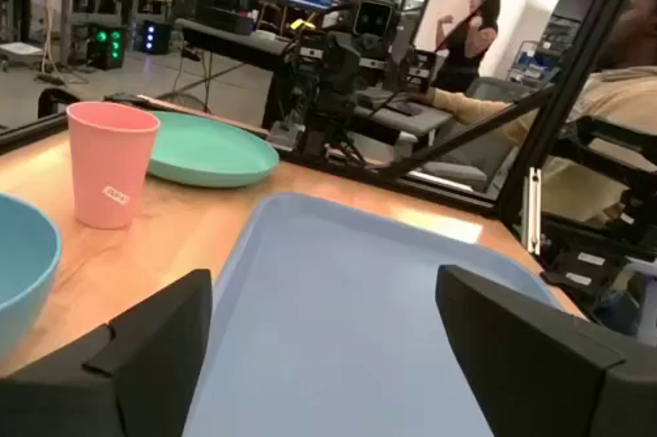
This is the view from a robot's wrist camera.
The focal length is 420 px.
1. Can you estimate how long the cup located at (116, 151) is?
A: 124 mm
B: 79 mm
A
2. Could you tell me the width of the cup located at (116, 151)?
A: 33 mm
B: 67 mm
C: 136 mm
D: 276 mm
B
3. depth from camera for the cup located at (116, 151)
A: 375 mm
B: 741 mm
A
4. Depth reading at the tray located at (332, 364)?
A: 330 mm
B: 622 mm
A
